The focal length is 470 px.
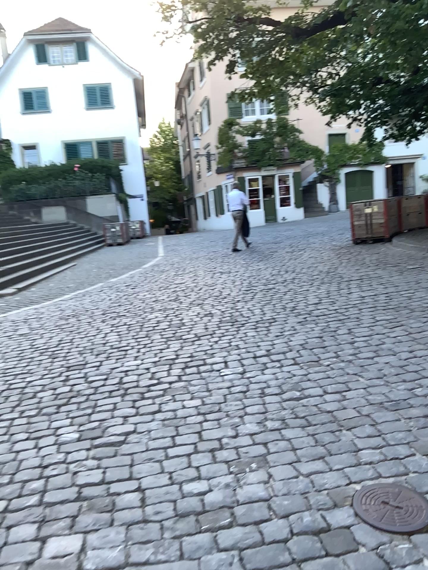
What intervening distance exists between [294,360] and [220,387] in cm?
72

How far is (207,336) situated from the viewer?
185 inches

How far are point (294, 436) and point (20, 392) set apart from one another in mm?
2177

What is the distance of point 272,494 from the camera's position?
2.09m

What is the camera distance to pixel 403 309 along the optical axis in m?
4.84

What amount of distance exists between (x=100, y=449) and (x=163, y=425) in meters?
0.41

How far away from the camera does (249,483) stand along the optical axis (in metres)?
2.19

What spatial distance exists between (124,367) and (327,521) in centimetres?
243

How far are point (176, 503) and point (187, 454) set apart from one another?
42cm

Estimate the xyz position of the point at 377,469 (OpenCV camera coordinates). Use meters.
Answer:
(0.76, 0.89, 2.20)

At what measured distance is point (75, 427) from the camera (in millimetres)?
2918

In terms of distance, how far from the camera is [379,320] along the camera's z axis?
4570 mm

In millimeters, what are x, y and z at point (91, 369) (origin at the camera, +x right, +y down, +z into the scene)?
(-1027, 768, 4000)

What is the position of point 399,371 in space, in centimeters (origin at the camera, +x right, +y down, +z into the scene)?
(131, 66, 334)

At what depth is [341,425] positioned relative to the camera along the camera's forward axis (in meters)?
2.66

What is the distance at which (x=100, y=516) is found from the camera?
2.04 m

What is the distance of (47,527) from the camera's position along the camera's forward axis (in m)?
2.00
